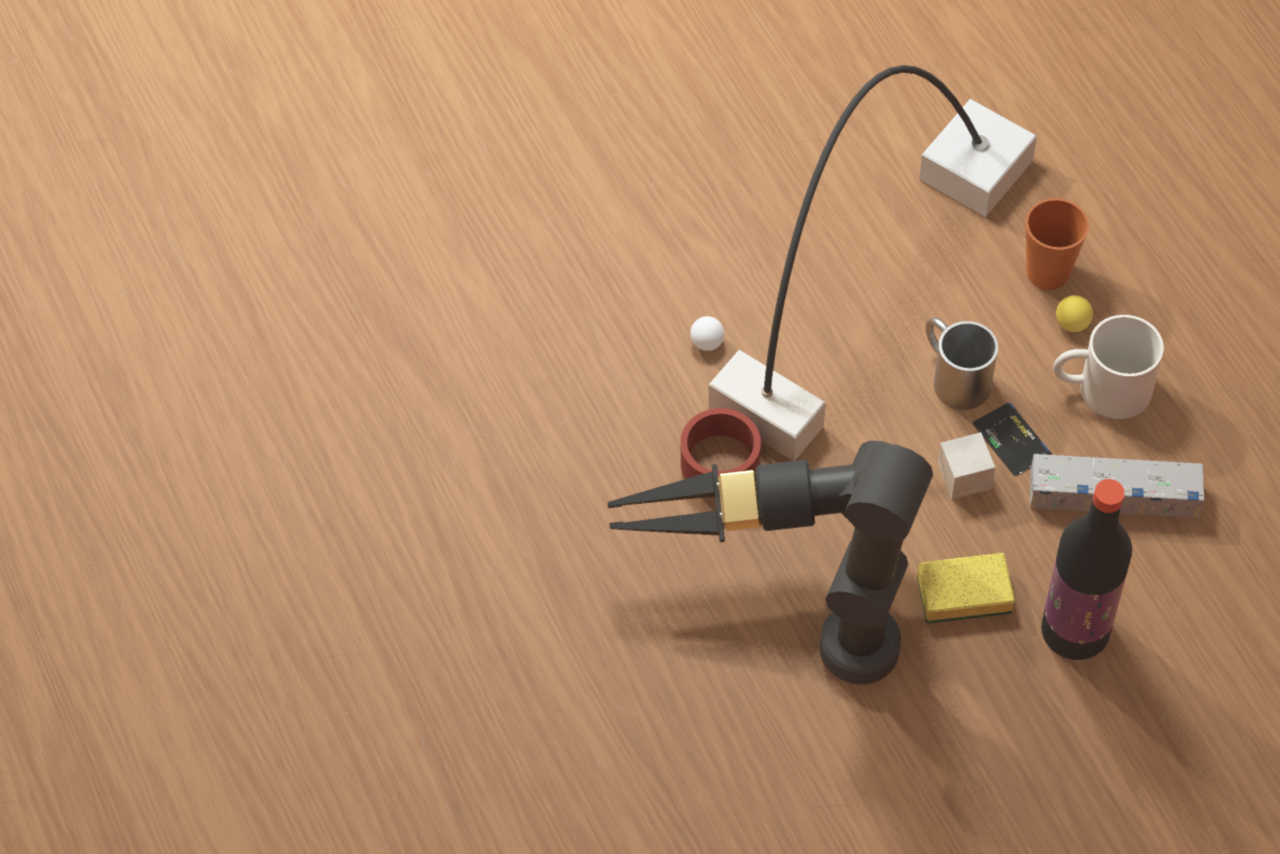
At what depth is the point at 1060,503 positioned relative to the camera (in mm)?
3168

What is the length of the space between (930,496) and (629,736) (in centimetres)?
45.3

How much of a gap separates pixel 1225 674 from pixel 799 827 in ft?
1.648

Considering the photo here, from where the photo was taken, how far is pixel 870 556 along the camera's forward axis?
2.857 meters

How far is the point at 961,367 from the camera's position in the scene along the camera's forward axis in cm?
318.3

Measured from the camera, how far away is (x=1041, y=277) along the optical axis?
3316 mm

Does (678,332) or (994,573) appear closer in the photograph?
(994,573)

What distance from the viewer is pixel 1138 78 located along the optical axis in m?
3.503

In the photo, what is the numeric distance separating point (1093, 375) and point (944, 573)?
0.300 metres

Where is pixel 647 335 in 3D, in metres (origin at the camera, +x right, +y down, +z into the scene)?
(0.009, -0.108, 3.314)

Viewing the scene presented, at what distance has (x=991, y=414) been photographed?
3248 millimetres

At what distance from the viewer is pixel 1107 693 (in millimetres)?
3059

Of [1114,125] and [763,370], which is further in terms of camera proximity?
[1114,125]

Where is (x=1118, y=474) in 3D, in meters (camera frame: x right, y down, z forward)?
(0.538, 0.053, 3.157)

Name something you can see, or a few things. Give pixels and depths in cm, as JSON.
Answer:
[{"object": "cup", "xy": [1053, 241], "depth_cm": 334.1}, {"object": "sponge", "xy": [965, 588], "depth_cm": 309.7}]

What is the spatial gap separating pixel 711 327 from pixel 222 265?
60.0 cm

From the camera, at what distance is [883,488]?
2754mm

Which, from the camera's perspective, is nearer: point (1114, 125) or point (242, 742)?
point (242, 742)
